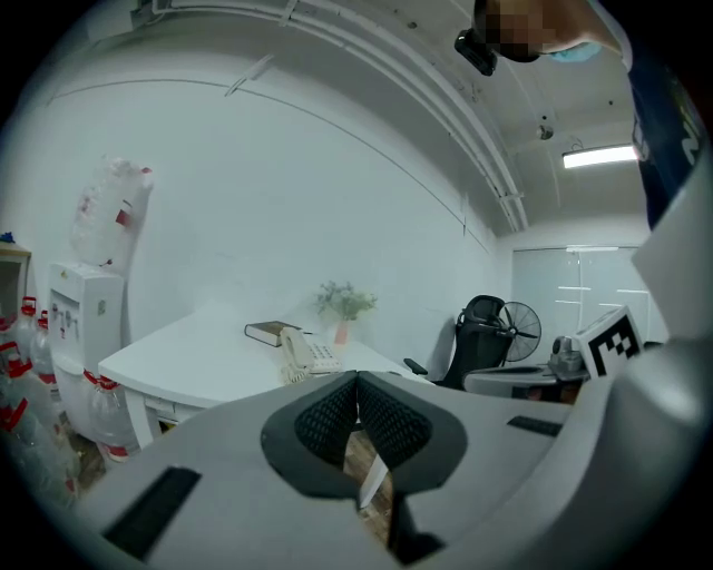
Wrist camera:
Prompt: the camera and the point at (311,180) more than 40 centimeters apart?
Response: yes

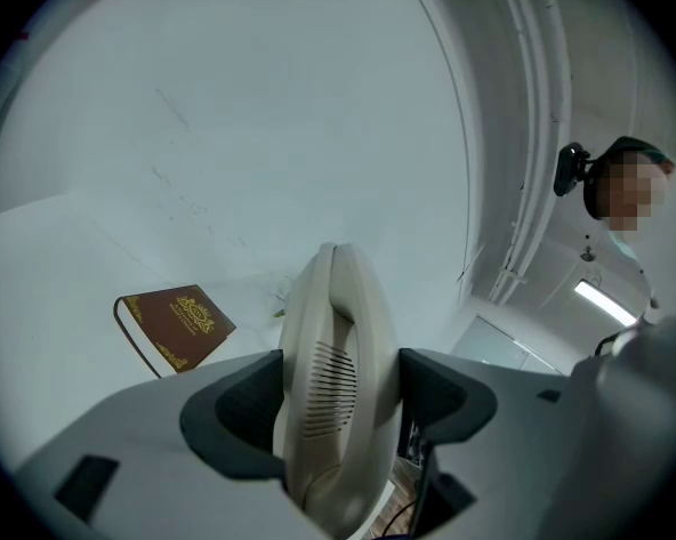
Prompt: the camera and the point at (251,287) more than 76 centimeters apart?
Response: no

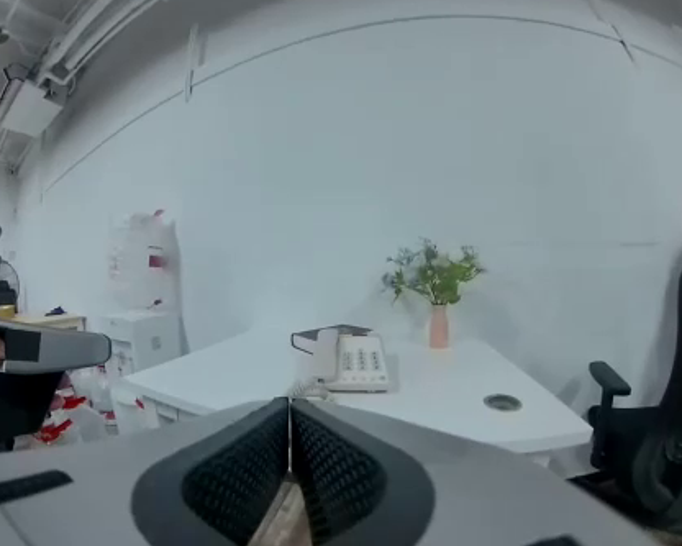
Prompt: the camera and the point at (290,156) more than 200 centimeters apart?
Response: no

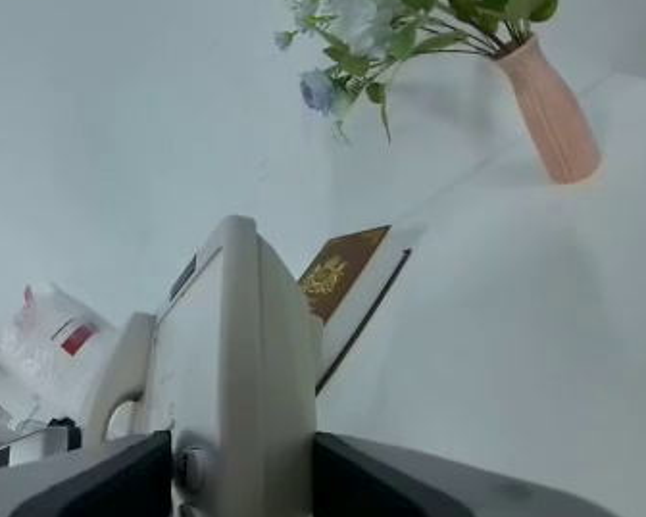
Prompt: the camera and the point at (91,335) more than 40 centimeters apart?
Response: yes

